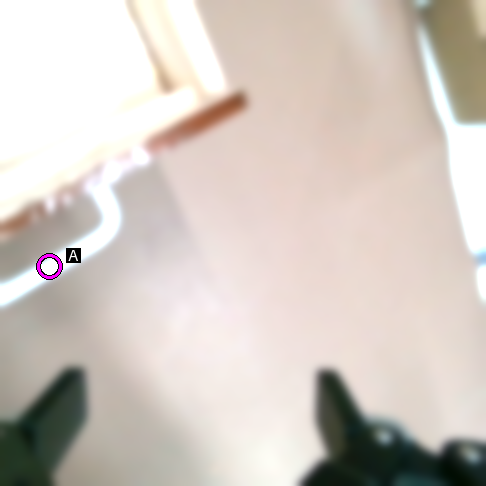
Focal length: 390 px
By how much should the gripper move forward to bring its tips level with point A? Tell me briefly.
Looks like 7in.
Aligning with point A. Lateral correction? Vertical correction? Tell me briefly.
Move 6in to the left and 1in up.
